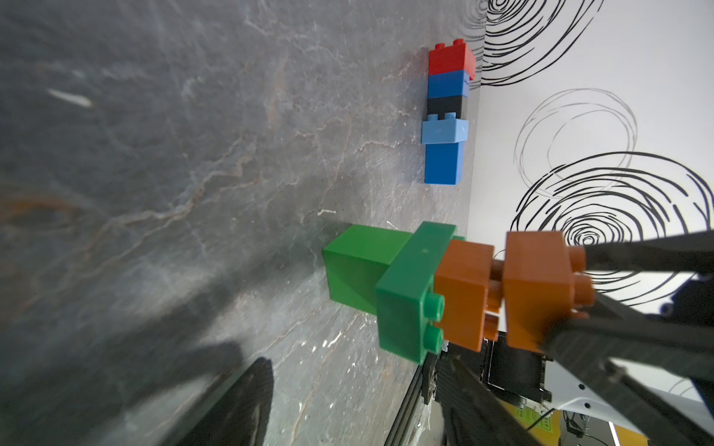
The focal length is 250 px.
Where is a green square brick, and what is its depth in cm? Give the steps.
Location: (360, 254)
Edge pixels: (340, 302), (374, 227)
Apparent size = sqrt((374 - 340)^2 + (302 - 227)^2) = 82 px
Actual size ≈ 4.3 cm
Distance = focal length * actual size / apparent size = 250 * 4.3 / 82 = 13.1 cm
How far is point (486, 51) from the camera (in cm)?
53.9
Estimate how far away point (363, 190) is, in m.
0.16
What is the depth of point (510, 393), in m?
0.35
